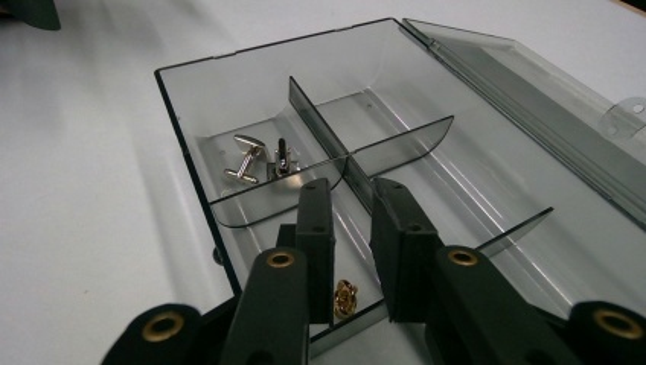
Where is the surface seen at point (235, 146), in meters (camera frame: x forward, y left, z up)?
(0.173, 0.045, 0.019)

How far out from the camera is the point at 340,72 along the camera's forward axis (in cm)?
18.3

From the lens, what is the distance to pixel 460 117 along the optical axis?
0.517 ft

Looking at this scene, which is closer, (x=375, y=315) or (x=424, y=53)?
(x=375, y=315)

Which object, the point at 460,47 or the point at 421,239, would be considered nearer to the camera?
the point at 421,239

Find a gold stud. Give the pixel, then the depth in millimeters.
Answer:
(346, 298), 121 millimeters

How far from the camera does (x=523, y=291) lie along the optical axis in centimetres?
13.3

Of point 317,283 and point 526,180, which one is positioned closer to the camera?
point 317,283

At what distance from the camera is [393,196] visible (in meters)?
0.085

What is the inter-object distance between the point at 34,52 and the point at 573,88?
0.358m

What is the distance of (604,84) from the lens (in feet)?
0.751

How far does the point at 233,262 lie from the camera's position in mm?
135

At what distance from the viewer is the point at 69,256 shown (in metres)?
0.134

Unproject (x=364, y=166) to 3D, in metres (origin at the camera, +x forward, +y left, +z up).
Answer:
(0.153, -0.020, 0.007)

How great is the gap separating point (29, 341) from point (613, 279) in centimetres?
21.7

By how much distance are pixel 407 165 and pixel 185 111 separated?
0.112m

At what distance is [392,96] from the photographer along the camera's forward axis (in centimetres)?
19.9

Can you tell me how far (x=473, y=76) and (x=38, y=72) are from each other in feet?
0.813
